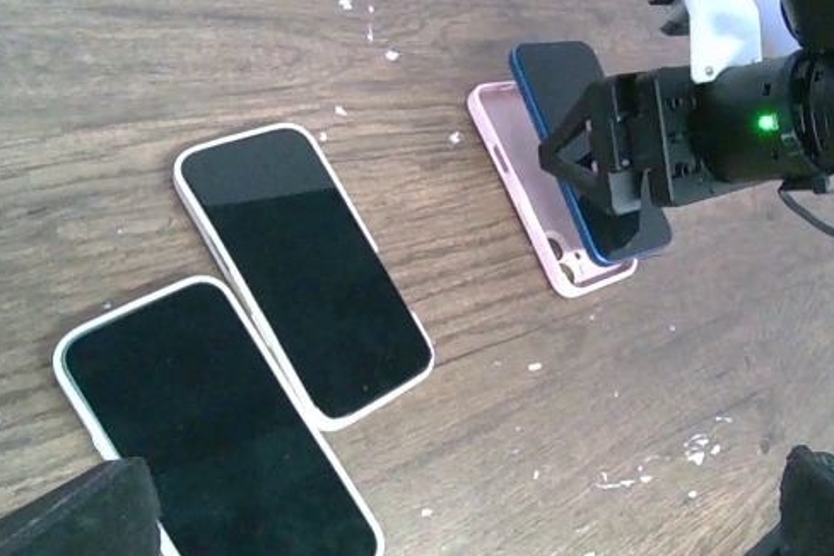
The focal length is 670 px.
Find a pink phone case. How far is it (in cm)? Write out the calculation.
Pixel: (496, 105)
Opposite edges: (471, 94), (603, 287)
Size in the image = sqrt((603 - 471)^2 + (287 - 94)^2) = 234 px
Physical size: about 15.1 cm
Distance = focal length * physical size / size in the image = 670 * 15.1 / 234 = 43.2 cm
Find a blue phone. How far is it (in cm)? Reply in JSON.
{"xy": [552, 74], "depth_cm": 42.0}
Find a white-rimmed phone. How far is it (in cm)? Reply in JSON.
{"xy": [170, 378], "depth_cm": 27.5}
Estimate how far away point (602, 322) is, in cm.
42.9
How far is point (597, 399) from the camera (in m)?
0.403
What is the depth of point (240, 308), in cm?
30.2
